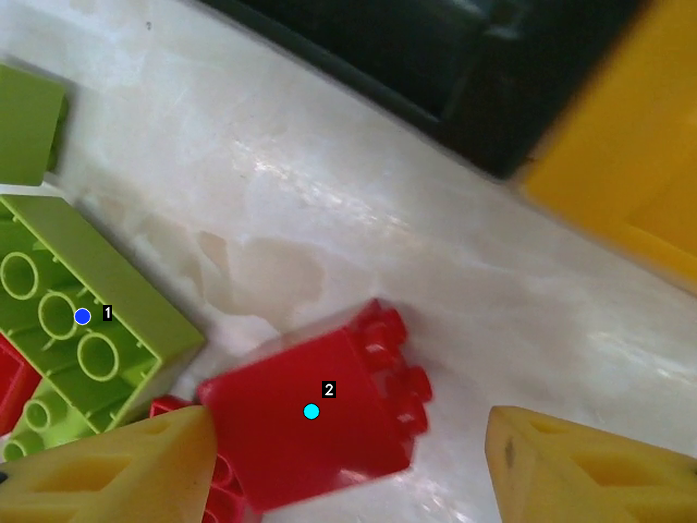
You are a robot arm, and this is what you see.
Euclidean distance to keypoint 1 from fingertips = 0.078 meters
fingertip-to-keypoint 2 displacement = 0.009 meters to the left; 0.003 meters up; 0.001 meters forward
